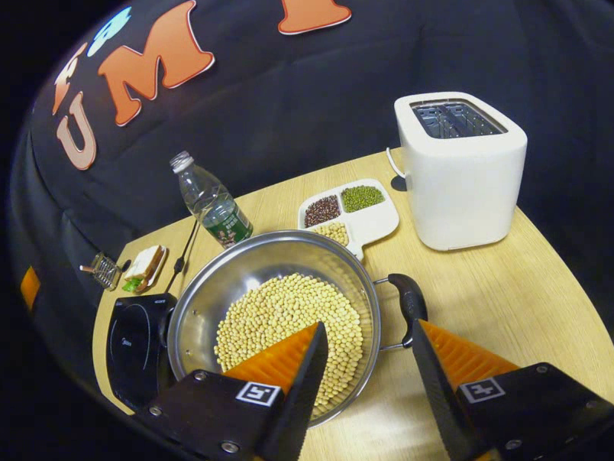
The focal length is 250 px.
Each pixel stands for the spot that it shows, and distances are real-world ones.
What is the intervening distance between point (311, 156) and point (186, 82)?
16.49 inches

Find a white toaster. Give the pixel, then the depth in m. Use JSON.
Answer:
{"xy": [460, 167], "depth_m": 0.171}

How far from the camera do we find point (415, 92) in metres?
0.447

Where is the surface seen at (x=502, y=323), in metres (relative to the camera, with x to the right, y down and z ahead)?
(0.182, 0.109, 0.165)

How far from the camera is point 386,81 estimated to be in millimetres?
440

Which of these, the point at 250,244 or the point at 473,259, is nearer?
the point at 473,259

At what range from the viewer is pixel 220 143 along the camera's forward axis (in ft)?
1.931

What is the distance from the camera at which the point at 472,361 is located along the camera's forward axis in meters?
0.075

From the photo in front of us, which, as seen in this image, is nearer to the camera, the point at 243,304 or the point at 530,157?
the point at 243,304

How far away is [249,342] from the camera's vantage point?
0.271m

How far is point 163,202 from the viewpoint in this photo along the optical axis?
2.392 feet

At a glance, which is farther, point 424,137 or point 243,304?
point 243,304

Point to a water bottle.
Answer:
[211,202]

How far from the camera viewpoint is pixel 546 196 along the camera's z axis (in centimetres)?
45.3

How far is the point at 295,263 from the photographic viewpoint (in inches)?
12.39

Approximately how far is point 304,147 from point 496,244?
506 mm

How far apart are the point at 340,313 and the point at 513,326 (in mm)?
187

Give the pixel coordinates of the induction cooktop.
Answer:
[131,347]

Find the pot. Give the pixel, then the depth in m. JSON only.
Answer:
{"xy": [273, 313], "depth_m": 0.295}

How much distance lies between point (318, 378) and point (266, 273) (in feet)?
0.765

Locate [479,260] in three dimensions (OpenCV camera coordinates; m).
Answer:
(0.195, 0.043, 0.228)
